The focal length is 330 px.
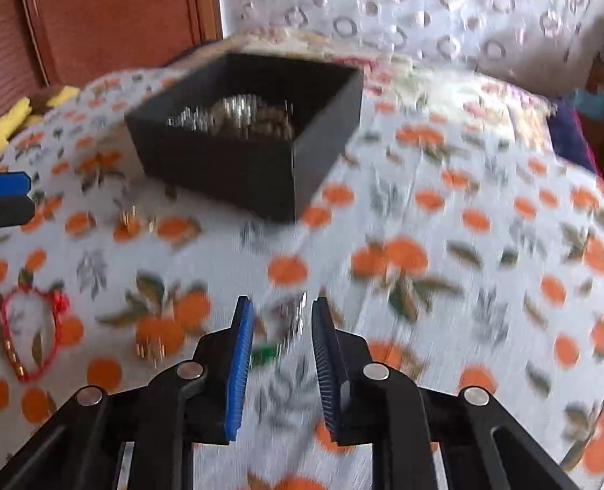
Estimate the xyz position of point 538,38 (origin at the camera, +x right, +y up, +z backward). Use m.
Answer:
(1.394, 1.150, -1.258)

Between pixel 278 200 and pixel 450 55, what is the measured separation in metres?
2.030

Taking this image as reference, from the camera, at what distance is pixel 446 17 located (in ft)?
4.749

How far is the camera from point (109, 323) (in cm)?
15.3

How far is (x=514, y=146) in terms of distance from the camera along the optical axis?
258 millimetres

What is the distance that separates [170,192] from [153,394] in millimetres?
177

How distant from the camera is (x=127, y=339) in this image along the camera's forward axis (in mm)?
148

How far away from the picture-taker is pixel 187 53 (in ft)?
3.543

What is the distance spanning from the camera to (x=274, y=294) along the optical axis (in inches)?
6.60

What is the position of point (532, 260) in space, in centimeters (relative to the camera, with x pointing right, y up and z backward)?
(15.1, -1.2, -17.8)

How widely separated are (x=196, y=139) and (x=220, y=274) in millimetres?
77

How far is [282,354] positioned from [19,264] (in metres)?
0.198

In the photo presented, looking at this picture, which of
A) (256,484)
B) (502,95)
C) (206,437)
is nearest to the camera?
(206,437)

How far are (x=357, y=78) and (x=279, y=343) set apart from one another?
18.2cm

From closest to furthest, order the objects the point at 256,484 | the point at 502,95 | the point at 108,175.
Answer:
the point at 256,484 → the point at 108,175 → the point at 502,95

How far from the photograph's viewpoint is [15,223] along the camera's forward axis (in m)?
0.140

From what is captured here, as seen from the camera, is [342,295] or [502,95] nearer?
[342,295]

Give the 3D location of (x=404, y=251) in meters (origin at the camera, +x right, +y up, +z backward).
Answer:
(0.059, -0.004, -0.185)

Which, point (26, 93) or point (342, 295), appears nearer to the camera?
point (342, 295)

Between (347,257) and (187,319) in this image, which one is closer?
(187,319)

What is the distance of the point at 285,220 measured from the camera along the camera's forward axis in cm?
19.3

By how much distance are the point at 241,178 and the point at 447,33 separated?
6.583 feet

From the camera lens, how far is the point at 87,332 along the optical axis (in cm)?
14.8
